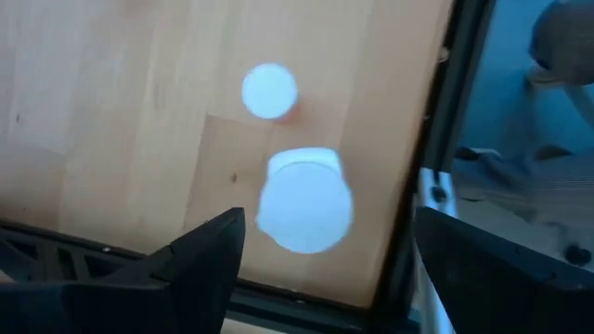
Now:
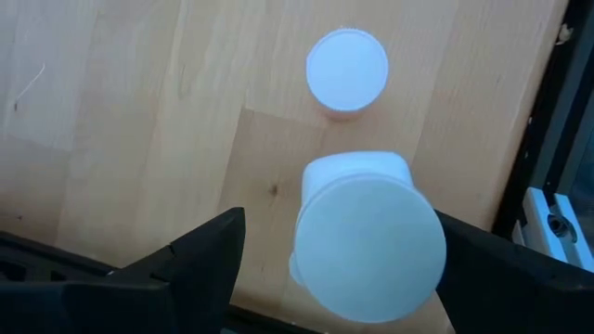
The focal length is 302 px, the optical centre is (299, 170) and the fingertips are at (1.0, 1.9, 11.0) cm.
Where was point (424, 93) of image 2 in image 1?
[345, 98]
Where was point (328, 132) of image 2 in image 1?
[272, 131]
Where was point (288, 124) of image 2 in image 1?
[242, 126]
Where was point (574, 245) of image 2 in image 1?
[445, 207]
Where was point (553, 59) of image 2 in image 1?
[438, 73]
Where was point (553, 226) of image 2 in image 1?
[435, 195]
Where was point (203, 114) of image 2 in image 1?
[176, 121]
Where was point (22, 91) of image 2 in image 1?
[23, 104]
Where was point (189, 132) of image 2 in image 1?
[165, 135]
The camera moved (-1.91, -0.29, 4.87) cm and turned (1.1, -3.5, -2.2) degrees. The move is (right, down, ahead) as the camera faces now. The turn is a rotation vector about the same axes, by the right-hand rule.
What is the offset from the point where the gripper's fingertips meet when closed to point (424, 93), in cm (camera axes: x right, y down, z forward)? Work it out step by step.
Match in image 1: (345, 98)
Lens distortion: small
Corrected for the turn = (345, 98) rotated by (-1.1, 3.5, 2.2) degrees = (366, 105)
Shift in x = 366 - 424 = -58 px
Pixels from centre = 366 - 299 = 67 px
Depth = (focal length * move right - pixels from centre * move ahead) / shift = (302 * (-1.91) - 67 * 4.87) / (-58) = (-576.82 - 326.29) / (-58) = -903.11 / (-58) = 15.6 cm
Right of the camera = (x - centre x) * depth / focal length = (424 - 299) * 15.6 / 302 = 6.5 cm
Down from the camera = (y - centre y) * depth / focal length = (93 - 170) * 15.6 / 302 = -4.0 cm
From the fingertips = (right, down, depth) - fingertips = (6.5, -4.0, 15.6) - (1.0, 1.9, 11.0) = (5.5, -5.9, 4.6) cm
Between the fingers? no
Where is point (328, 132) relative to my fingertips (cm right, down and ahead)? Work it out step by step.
Match in image 1: (272, 131)
Lens distortion: small
Corrected for the turn = (272, 131) rotated by (-1.1, 3.5, 2.2) degrees = (292, 136)
Shift in x = 292 - 328 = -36 px
Pixels from centre = 292 - 299 = -7 px
Depth = (focal length * move right - pixels from centre * move ahead) / shift = (302 * (-1.91) - (-7) * 4.87) / (-36) = (-576.82 - (-34.09)) / (-36) = -542.73 / (-36) = 15.1 cm
Right of the camera = (x - centre x) * depth / focal length = (328 - 299) * 15.1 / 302 = 1.4 cm
Down from the camera = (y - centre y) * depth / focal length = (132 - 170) * 15.1 / 302 = -1.9 cm
From the fingertips = (right, down, depth) - fingertips = (1.4, -1.9, 15.1) - (1.0, 1.9, 11.0) = (0.4, -3.8, 4.1) cm
Between the fingers? no
